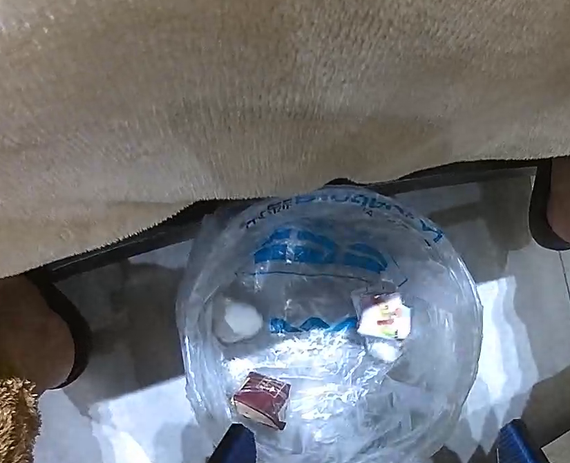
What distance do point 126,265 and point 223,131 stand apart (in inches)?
14.90

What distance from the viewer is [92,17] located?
0.06 meters

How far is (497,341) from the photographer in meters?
0.49

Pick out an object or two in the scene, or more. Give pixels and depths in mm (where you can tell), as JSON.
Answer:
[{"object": "white crumpled wad", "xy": [238, 319], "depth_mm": 414}, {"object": "colourful wrapper", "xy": [386, 314], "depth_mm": 436}, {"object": "clear plastic trash bag", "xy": [329, 340]}, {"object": "dark red wrapper", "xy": [262, 400], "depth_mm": 404}]

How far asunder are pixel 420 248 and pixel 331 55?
29.7cm

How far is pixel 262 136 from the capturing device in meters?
0.12

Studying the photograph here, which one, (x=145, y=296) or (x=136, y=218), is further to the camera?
(x=145, y=296)

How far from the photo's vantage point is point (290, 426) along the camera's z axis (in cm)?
40.2

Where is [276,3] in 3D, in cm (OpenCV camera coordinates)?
(-0.4, -4.4, 7.5)

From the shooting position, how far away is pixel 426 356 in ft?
1.29

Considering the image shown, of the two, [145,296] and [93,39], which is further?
[145,296]

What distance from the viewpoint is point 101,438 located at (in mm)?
418

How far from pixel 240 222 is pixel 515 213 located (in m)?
0.39

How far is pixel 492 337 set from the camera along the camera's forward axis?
0.49 meters

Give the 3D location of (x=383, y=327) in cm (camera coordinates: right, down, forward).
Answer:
(10.3, 10.1, 43.3)

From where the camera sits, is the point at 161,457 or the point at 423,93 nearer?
the point at 423,93

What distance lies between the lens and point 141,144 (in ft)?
0.35

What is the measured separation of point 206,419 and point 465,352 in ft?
0.75
